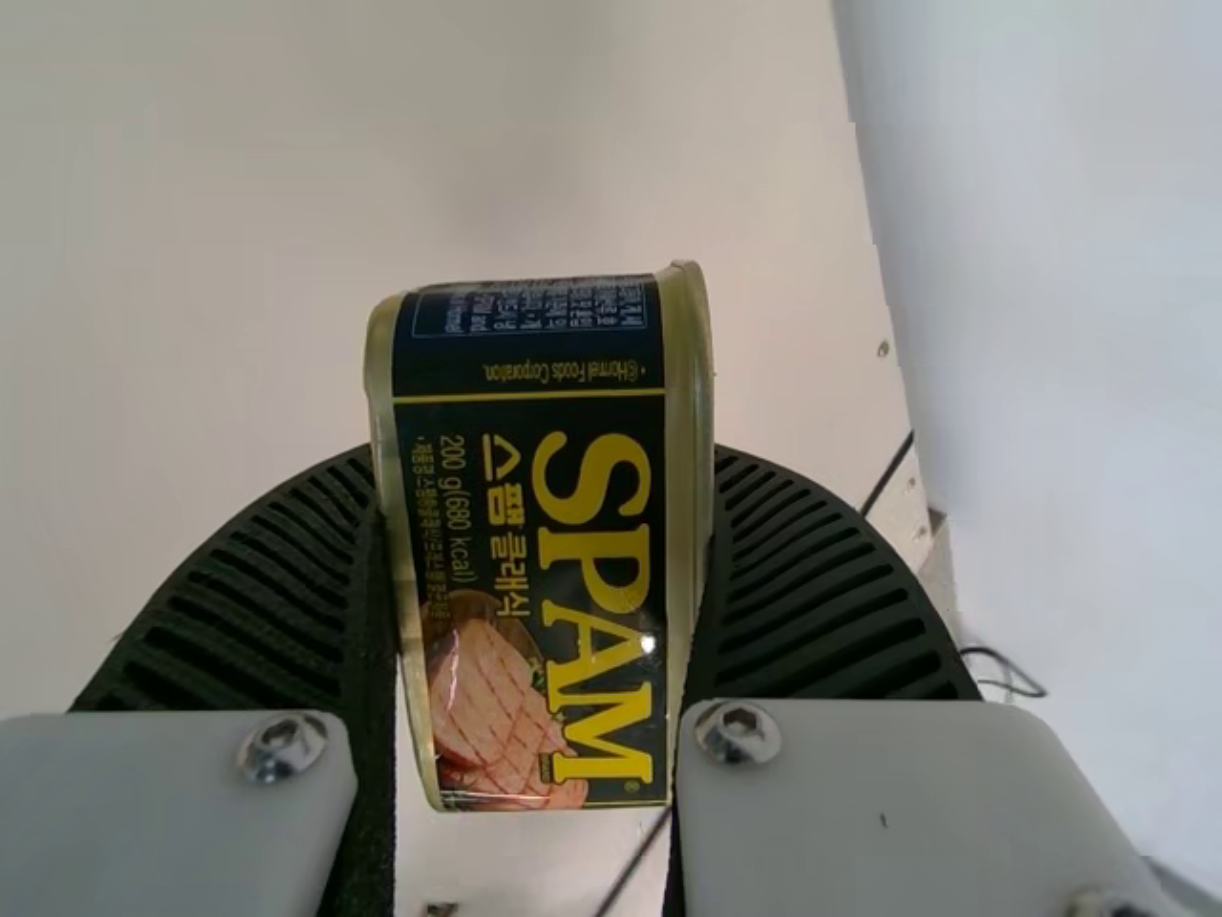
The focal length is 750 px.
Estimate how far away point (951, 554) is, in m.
1.044
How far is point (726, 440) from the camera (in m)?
0.521
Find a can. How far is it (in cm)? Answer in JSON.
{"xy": [541, 409], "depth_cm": 10.5}
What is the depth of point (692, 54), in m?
0.355
